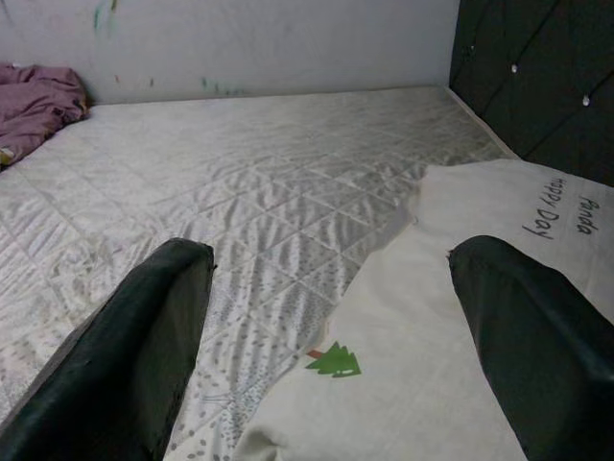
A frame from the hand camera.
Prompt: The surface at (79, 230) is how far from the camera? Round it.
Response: 77 centimeters

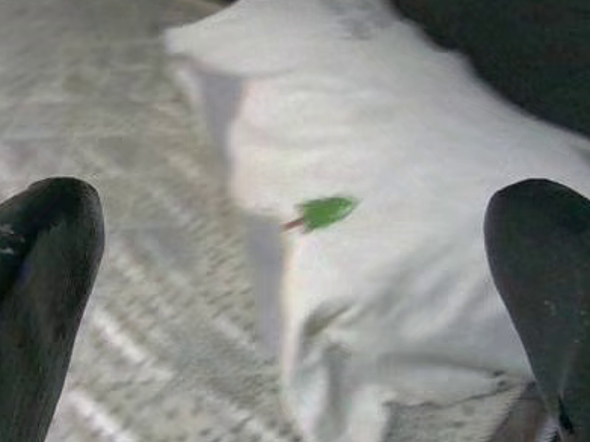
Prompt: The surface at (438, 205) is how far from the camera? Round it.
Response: 49 centimeters

